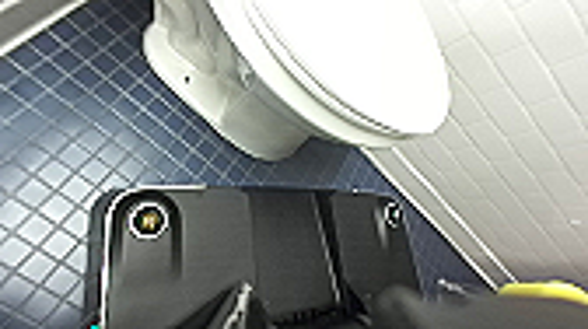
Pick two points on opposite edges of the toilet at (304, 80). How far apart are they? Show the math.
Real size: about 66.7 cm
Opposite edges: (162, 80), (446, 80)
Apparent size = 446 - 162 = 284 px
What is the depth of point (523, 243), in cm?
114.0
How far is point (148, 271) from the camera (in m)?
0.448
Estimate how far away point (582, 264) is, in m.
1.067
